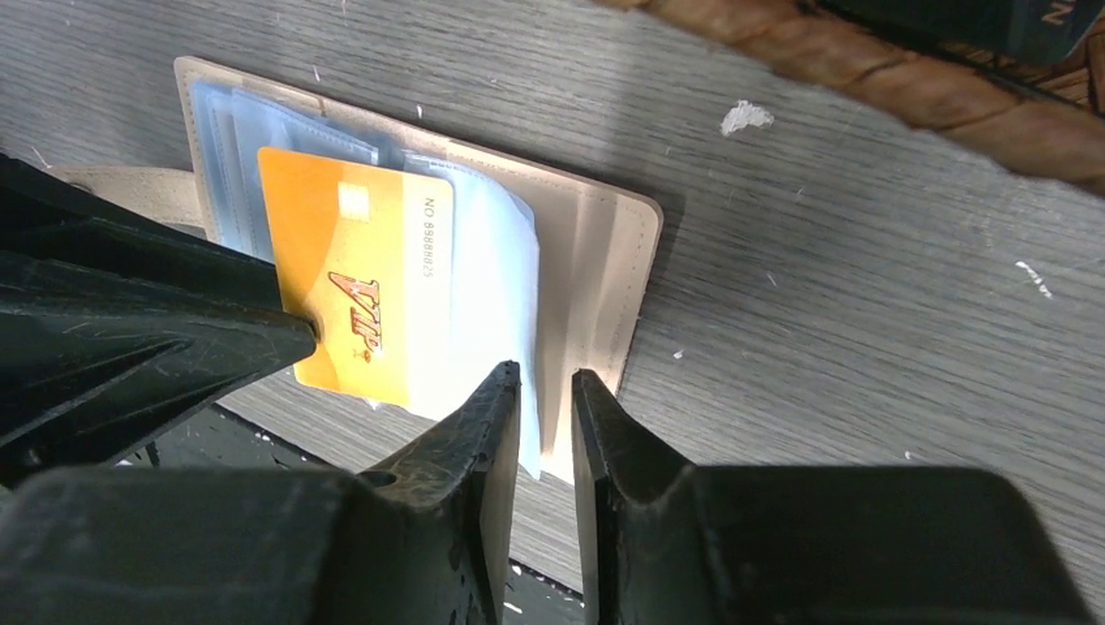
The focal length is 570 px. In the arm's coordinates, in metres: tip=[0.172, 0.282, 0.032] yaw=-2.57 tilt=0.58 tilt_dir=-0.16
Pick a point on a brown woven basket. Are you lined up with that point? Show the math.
Brown woven basket: at (1037, 133)
Going straight down, the gripper lands at: (573, 344)
Error right in the picture ≈ 0.087 m
Error up in the picture ≈ 0.067 m
Picture right, in the arm's axes = (cos(yaw), sin(yaw)) = (cos(-2.57), sin(-2.57)) = (-0.841, -0.541)
Picture up, in the arm's axes = (-sin(yaw), cos(yaw)) = (0.541, -0.841)
Move = error right · picture right + error up · picture up = 0.087 · (-0.841, -0.541) + 0.067 · (0.541, -0.841) = (-0.037, -0.103) m
Goal = tip + move = (0.172, 0.282) + (-0.037, -0.103) = (0.135, 0.179) m
Distance to move = √((-0.037)² + (-0.103)²) = 0.109 m
Lined up (within 0.02 m)? 0.109 ≥ 0.02, so no
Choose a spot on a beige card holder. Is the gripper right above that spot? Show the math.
Beige card holder: at (596, 220)
Going straight down, the gripper lands at: (573, 344)
Error right in the picture ≈ 0.006 m
Error up in the picture ≈ 0.039 m
Picture right, in the arm's axes = (cos(yaw), sin(yaw)) = (cos(-2.57), sin(-2.57)) = (-0.841, -0.541)
Picture up, in the arm's axes = (-sin(yaw), cos(yaw)) = (0.541, -0.841)
Move = error right · picture right + error up · picture up = 0.006 · (-0.841, -0.541) + 0.039 · (0.541, -0.841) = (0.016, -0.036) m
Goal = tip + move = (0.172, 0.282) + (0.016, -0.036) = (0.188, 0.246) m
Distance to move = √(0.016² + (-0.036)²) = 0.039 m
Lined up (within 0.02 m)? 0.039 ≥ 0.02, so no
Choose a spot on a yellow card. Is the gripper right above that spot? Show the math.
Yellow card: at (358, 215)
Going straight down, the gripper lands at: (573, 344)
Error right in the picture ≈ -0.058 m
Error up in the picture ≈ 0.036 m
Picture right, in the arm's axes = (cos(yaw), sin(yaw)) = (cos(-2.57), sin(-2.57)) = (-0.841, -0.541)
Picture up, in the arm's axes = (-sin(yaw), cos(yaw)) = (0.541, -0.841)
Move = error right · picture right + error up · picture up = -0.058 · (-0.841, -0.541) + 0.036 · (0.541, -0.841) = (0.068, 0.001) m
Goal = tip + move = (0.172, 0.282) + (0.068, 0.001) = (0.240, 0.283) m
Distance to move = √(0.068² + 0.001²) = 0.068 m
Lined up (within 0.02 m)? 0.068 ≥ 0.02, so no
